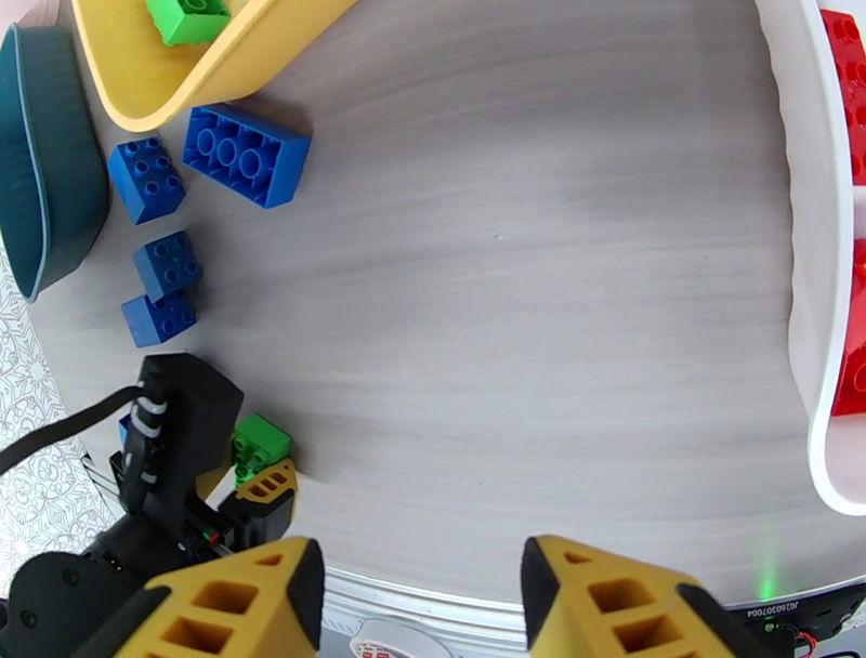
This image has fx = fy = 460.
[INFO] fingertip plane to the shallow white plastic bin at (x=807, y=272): 2.4 inches.
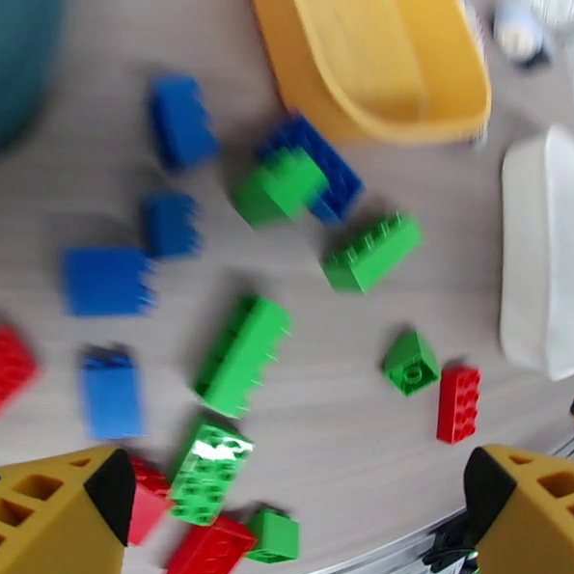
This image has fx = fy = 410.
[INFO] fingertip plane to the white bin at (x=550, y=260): 8.3 inches.
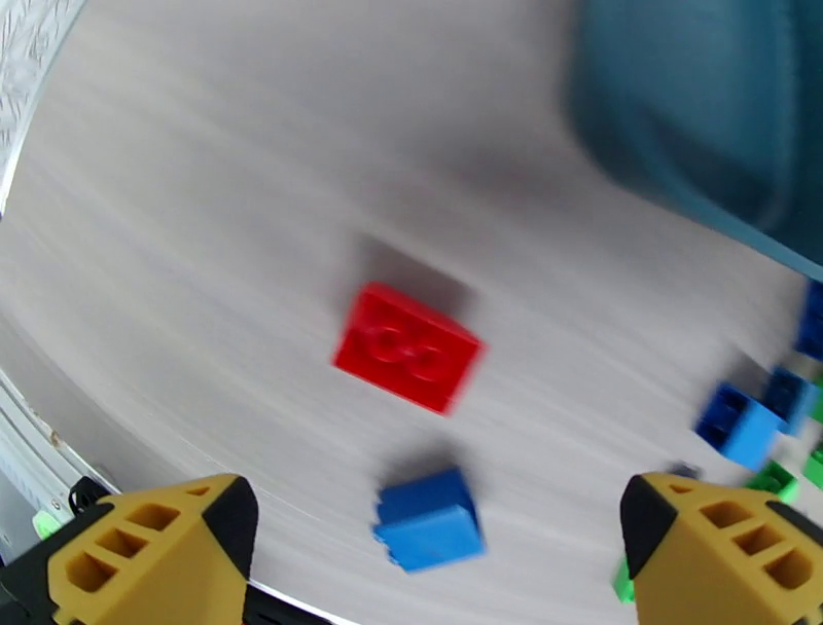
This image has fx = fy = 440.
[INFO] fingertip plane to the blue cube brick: 1.8 inches.
